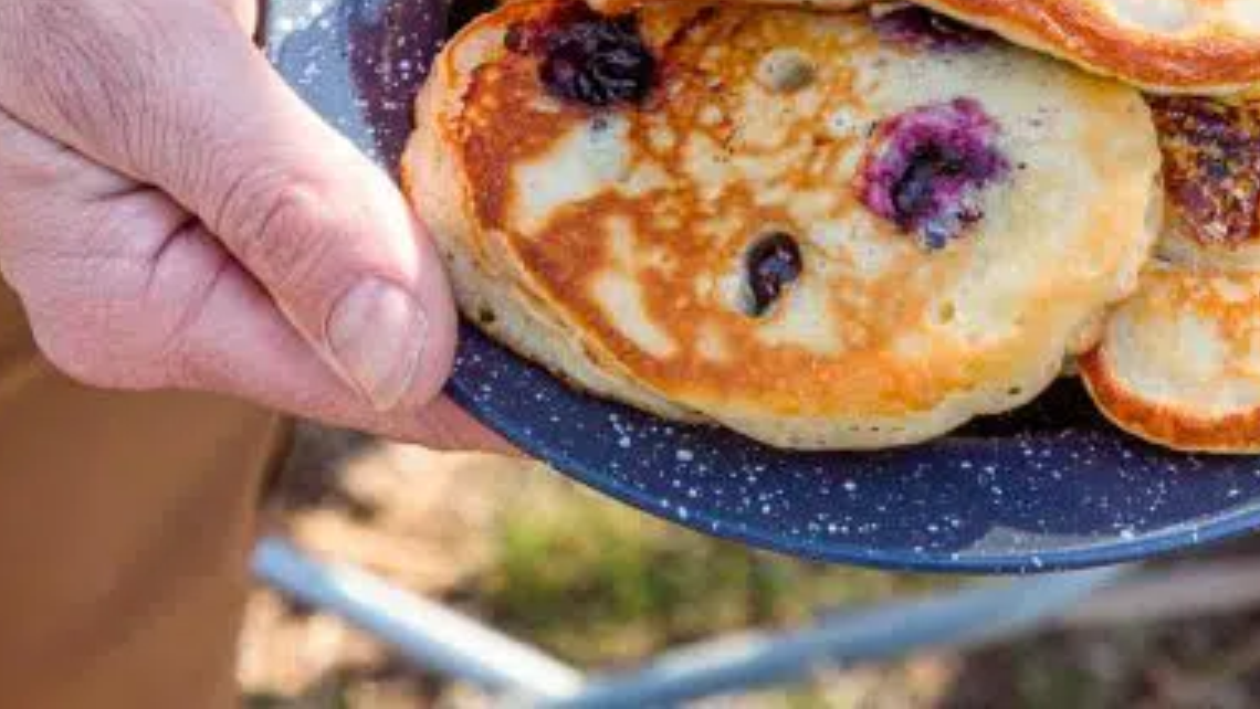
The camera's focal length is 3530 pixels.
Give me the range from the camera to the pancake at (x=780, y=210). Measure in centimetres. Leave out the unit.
52.5
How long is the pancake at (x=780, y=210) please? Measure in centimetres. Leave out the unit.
11.0
